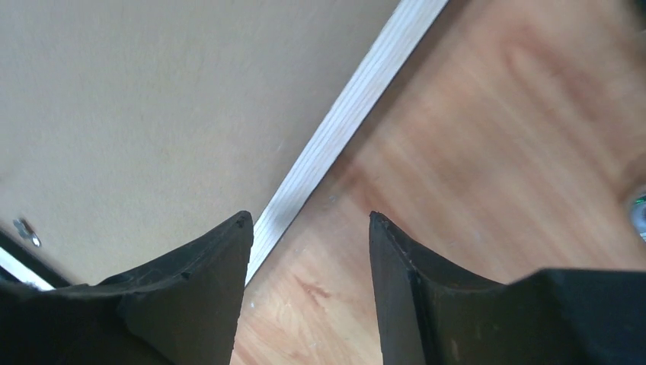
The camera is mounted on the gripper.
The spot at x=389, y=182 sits 16.6 centimetres from the camera.
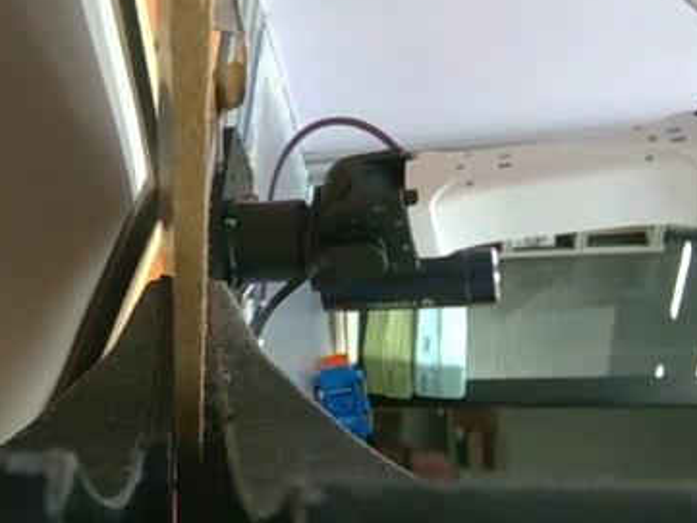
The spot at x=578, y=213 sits 57.8 centimetres from the camera.
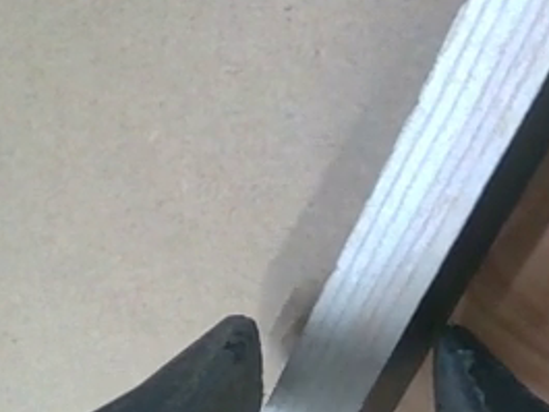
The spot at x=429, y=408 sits 15.3 centimetres from the camera.
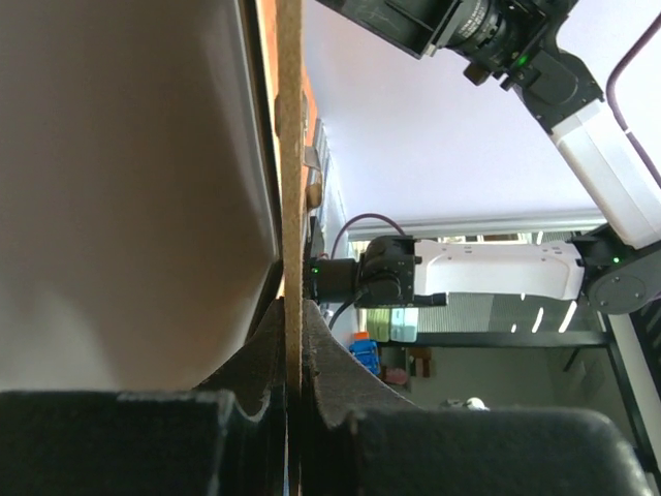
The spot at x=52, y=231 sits 18.6 centimetres from the camera.
